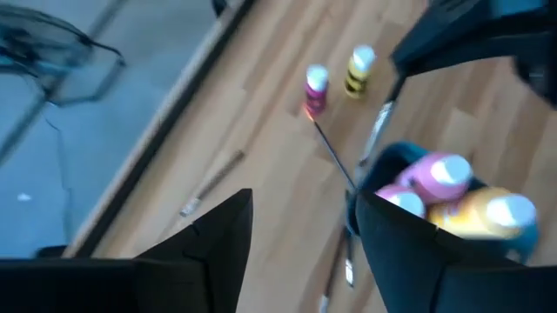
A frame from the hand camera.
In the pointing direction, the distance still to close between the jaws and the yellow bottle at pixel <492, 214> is 5.6 in.
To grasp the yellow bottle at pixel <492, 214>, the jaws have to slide right.
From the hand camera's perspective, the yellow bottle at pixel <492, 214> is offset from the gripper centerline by 3.5 in down.
